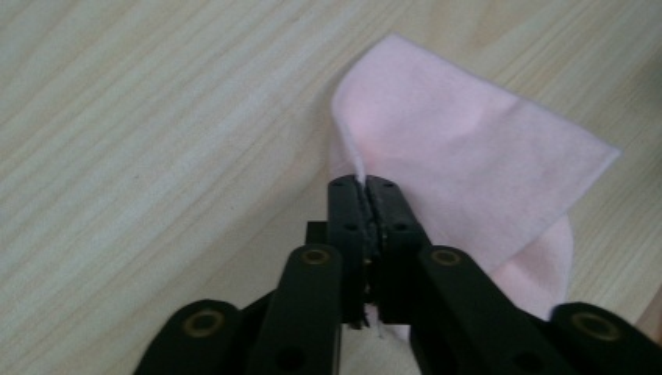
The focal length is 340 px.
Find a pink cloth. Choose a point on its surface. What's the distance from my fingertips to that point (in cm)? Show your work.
Where the fingertips would meet: at (360, 210), depth ≈ 11.4 cm
Pink cloth: at (492, 164), depth ≈ 11.2 cm
Ahead = object depth - fingertip depth = 11.2 - 11.4 = -0.2 cm
Right of the fingertips ≈ 4.4 cm
Down from the fingertips ≈ -1.5 cm
Total distance = sqrt(ahead^2 + right^2 + down^2) = sqrt((-0.2)^2 + 4.4^2 + (-1.5)^2) = 4.7 cm
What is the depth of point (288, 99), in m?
0.13
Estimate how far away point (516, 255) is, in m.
0.11
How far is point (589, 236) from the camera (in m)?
0.13
